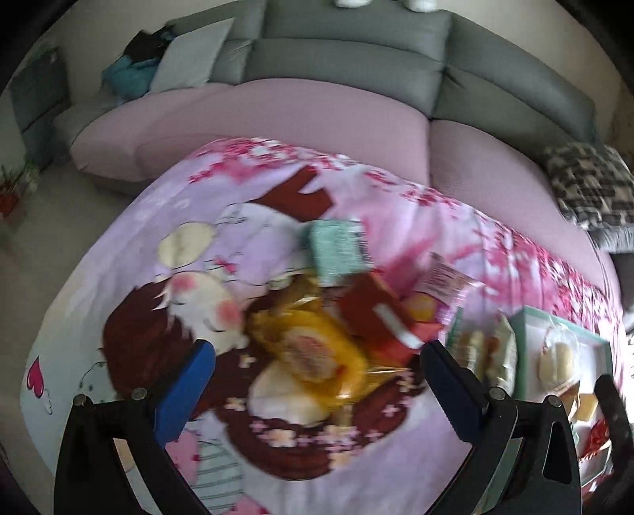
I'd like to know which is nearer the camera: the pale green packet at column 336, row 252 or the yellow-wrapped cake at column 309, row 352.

The yellow-wrapped cake is in front.

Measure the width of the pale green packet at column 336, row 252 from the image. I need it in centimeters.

About 5.2 centimeters.

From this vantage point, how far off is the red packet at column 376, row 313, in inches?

I'd say 7.0 inches.

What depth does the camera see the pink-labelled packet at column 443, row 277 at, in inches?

Approximately 7.8 inches.

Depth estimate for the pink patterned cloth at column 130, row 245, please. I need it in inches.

The pink patterned cloth at column 130, row 245 sits about 8.8 inches away.

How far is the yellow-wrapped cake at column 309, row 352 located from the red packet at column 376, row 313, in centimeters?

About 5.9 centimeters, straight-line.

